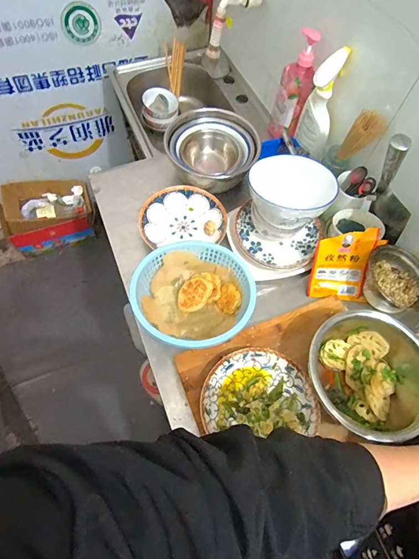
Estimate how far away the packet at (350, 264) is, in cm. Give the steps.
Endpoints: (317, 243), (386, 243)
True span ≈ 14.7 cm
Span in pixels = 386 - 317 = 69 px
Focal length ≈ 330 px
Depth = focal length × true span / span in pixels = 330 × 14.7 / 69 = 70.3 cm
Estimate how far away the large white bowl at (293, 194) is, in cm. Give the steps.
Endpoints: (250, 192), (338, 192)
True span ≈ 18.5 cm
Span in pixels = 338 - 250 = 88 px
Depth = focal length × true span / span in pixels = 330 × 18.5 / 88 = 69.4 cm
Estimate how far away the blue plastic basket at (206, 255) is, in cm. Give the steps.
Endpoints: (128, 294), (256, 294)
True span ≈ 25.8 cm
Span in pixels = 256 - 128 = 128 px
Depth = focal length × true span / span in pixels = 330 × 25.8 / 128 = 66.5 cm
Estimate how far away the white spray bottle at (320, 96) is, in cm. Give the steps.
Endpoints: (346, 45), (313, 158)
True span ≈ 27.3 cm
Span in pixels = √((346 - 313)² + (158 - 45)²) = 118 px
Depth = focal length × true span / span in pixels = 330 × 27.3 / 118 = 76.3 cm
